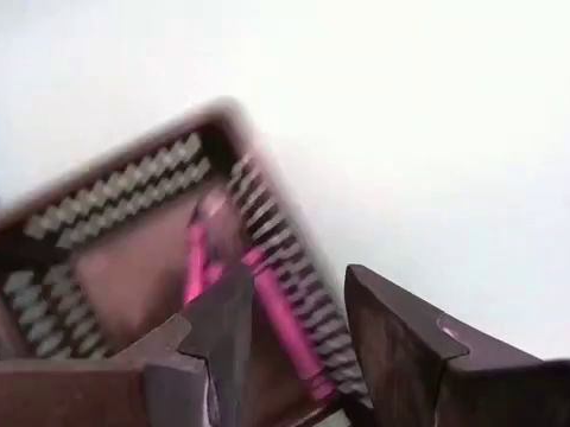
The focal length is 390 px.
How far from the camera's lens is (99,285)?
0.592 ft

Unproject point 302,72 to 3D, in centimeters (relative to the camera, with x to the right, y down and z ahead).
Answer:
(0.9, -7.7, 21.1)

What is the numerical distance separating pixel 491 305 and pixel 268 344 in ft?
0.439

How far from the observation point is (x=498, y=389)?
0.158ft

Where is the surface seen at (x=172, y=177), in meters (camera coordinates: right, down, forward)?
(-0.050, -0.016, 0.169)

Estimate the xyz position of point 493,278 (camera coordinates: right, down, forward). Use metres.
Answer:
(0.121, 0.038, 0.229)

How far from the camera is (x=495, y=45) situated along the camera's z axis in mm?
235

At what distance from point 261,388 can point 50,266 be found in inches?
4.50

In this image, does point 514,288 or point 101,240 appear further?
point 514,288

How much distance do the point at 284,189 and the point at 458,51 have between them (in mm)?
133

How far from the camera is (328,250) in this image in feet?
0.688

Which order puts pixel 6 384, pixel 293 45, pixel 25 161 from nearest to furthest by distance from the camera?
pixel 6 384, pixel 25 161, pixel 293 45

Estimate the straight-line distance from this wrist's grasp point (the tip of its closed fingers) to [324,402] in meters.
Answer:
0.089

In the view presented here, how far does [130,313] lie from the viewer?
0.598 ft

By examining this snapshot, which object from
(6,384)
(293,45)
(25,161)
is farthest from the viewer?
(293,45)

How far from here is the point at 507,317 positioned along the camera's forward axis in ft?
0.754

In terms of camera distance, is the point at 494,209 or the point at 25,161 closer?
the point at 25,161

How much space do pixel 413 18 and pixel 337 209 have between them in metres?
0.120

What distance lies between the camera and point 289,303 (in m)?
0.166

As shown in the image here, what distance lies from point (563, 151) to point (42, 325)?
29.3 cm

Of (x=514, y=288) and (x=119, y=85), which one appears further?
(x=514, y=288)

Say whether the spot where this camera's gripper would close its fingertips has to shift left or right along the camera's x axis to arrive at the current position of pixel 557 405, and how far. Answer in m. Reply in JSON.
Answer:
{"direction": "right", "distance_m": 0.024}

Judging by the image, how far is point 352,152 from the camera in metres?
0.215

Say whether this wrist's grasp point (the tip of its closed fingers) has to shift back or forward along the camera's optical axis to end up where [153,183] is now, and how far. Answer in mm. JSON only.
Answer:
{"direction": "forward", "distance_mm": 55}

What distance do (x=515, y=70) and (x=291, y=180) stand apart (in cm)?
15.4

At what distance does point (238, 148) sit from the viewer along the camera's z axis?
0.149m

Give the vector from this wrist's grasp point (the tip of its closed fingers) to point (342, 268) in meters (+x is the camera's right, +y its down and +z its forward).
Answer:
(0.027, 0.010, 0.101)
